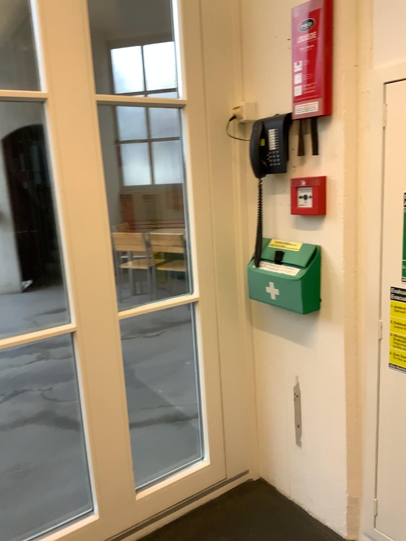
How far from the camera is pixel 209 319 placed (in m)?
1.95

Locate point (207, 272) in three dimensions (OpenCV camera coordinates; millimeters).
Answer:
(22, 34, 1897)

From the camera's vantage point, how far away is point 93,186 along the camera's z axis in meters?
1.55

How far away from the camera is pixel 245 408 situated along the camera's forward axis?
2078mm

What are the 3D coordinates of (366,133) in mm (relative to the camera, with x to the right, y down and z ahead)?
(517, -415, 1427)

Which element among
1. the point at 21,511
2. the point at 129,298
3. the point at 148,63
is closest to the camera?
the point at 21,511

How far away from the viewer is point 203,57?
174 cm

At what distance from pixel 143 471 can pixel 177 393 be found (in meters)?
0.69

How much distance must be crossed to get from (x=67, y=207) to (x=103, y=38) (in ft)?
6.43

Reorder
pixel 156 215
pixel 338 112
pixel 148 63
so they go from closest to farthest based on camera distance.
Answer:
pixel 338 112 → pixel 148 63 → pixel 156 215

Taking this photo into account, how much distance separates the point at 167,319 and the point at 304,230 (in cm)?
113

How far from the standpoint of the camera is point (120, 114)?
288 cm

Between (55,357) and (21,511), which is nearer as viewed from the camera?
(21,511)

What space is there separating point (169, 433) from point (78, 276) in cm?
139

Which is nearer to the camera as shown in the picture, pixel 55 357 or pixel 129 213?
pixel 129 213

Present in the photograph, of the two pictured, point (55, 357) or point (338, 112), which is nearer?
point (338, 112)

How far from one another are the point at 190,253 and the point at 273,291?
14.6 inches

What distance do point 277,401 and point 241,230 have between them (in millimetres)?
765

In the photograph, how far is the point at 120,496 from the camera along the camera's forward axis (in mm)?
1802

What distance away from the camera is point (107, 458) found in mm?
1745

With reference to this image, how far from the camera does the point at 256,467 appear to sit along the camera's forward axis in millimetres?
2133

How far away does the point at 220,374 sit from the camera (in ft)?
6.67

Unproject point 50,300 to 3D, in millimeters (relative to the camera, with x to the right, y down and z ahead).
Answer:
(-1402, 329, 4188)
